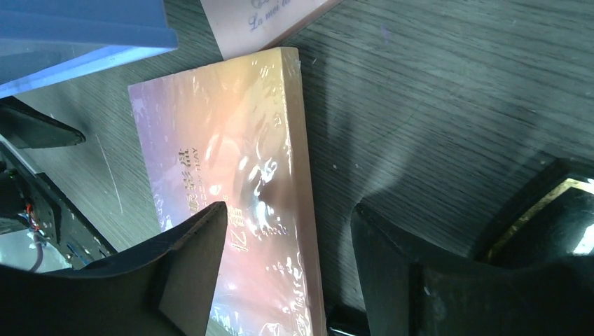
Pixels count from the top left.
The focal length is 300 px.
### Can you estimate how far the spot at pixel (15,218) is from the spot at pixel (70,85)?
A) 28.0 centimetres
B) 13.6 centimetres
B)

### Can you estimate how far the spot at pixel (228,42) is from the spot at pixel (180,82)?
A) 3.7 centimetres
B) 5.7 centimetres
A)

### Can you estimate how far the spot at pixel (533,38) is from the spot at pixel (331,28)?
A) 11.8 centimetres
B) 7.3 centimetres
B)

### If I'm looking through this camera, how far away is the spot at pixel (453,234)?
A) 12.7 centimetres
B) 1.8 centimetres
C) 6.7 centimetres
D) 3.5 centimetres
A)

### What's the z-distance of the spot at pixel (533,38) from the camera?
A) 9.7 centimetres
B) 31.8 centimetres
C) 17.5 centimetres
A)

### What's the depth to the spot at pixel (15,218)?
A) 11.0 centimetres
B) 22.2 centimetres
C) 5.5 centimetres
B)

